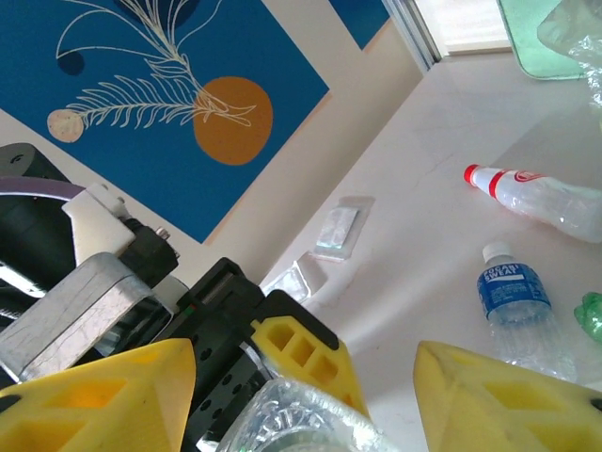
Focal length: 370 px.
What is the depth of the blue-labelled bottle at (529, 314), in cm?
35.9
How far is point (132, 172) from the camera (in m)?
0.632
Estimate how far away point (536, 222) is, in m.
0.466
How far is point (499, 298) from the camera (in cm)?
38.3
